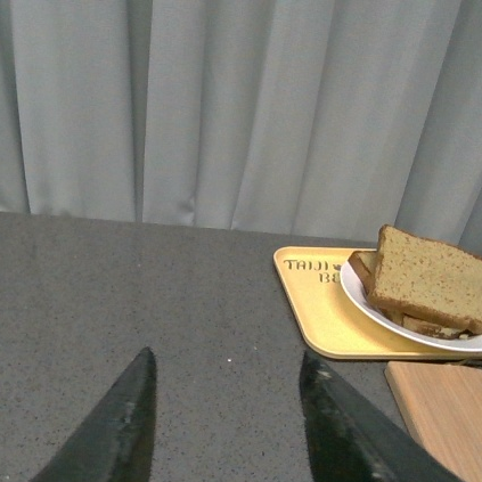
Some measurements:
Side offset from my fingertips to the wooden board at 479,421? Measure in inches. Answer: 10.4 inches right, approximately.
how much further forward from fingertips to the wooden board at 479,421
Measure in inches. Answer: I'd say 8.4 inches.
Which vertical adjustment, up or down in the camera picture, aims the jaws straight at the wooden board at 479,421? Answer: Needs to go down.
